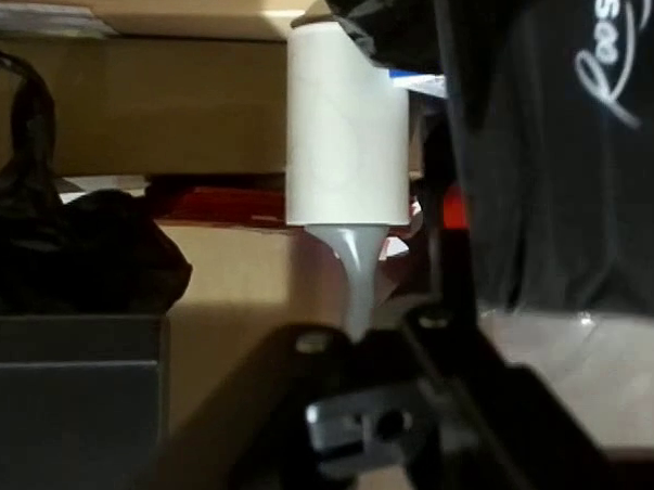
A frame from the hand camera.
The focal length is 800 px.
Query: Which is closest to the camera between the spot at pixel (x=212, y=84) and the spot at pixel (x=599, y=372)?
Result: the spot at pixel (x=212, y=84)
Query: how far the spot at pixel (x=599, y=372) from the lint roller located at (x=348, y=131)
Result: 36.3cm
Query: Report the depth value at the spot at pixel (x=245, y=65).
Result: 45.9cm
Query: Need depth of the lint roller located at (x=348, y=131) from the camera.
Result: 40.8cm
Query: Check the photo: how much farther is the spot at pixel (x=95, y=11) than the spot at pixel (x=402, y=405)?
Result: 31.1cm
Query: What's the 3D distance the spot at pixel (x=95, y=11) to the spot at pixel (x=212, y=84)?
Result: 6.9cm
